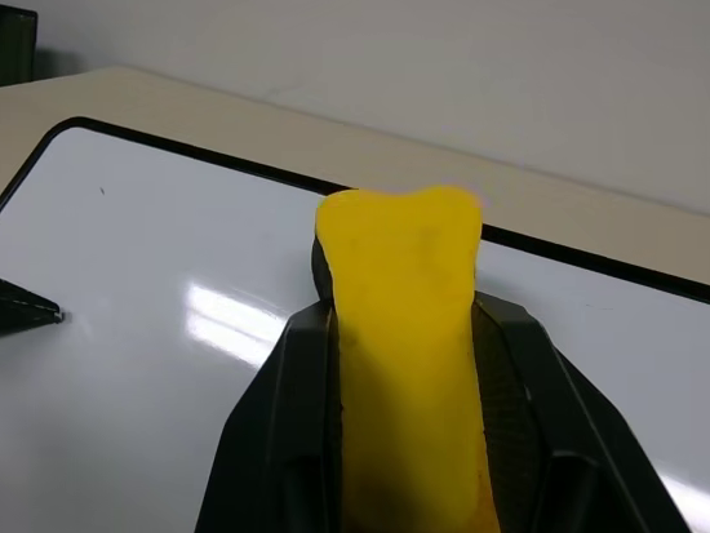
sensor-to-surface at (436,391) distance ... 9.0cm
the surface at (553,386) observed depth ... 6.9cm
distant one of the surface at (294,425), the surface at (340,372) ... The surface at (340,372)
